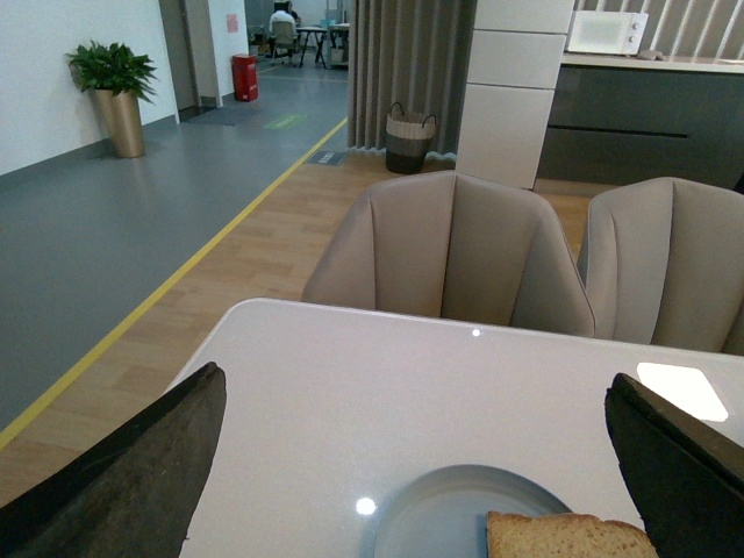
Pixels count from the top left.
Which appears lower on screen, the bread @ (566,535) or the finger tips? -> the bread @ (566,535)
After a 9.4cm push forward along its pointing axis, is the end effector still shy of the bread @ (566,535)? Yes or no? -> yes
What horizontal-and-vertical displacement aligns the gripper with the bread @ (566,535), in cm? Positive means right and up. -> [15.8, -31.1]
